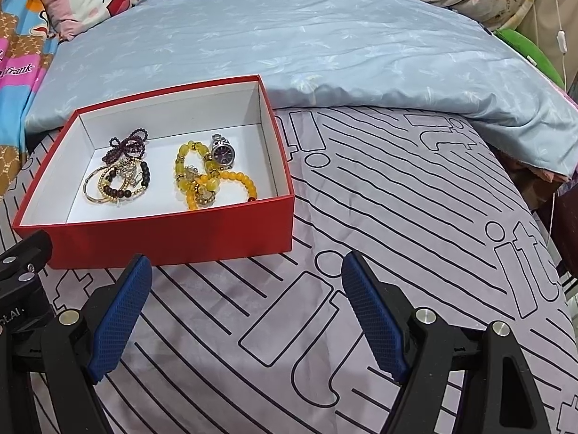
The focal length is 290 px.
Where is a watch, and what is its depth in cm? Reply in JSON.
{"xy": [222, 151], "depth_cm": 29.1}
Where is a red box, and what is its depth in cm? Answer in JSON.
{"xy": [154, 223], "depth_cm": 18.3}
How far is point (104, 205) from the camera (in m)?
0.279
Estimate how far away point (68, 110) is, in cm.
36.8
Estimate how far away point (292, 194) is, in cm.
18.1
